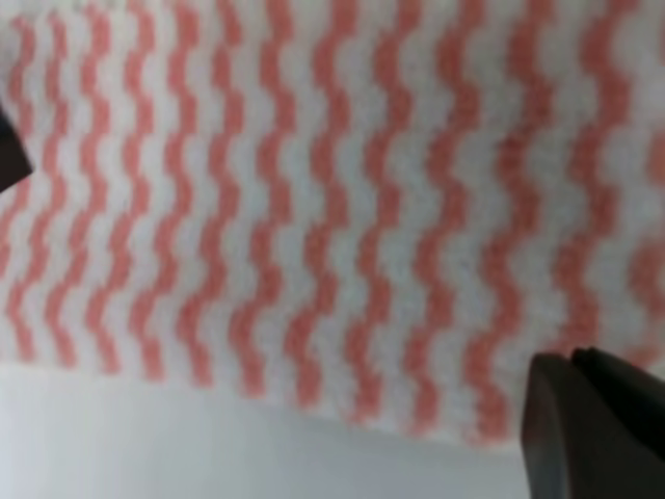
> Along the viewing direction, how far away is the surface at [95, 317]?
That's 19.3 cm.
> Depth of the surface at [95, 327] from the viewer?
I'd estimate 19.3 cm.
> i need the depth for the surface at [237, 415]
I'd say 17.8 cm.
> Compute the depth of the surface at [390, 470] in camera coordinates.
Estimated at 16.3 cm.
> Measure the straight-line distance from the surface at [390, 470] to the surface at [466, 482].
About 1.9 cm apart.
> Between the surface at [95, 317] and the surface at [95, 327], how far is it?
It comes to 0.3 cm.
> Report the depth value at the surface at [466, 482].
Depth: 15.5 cm.
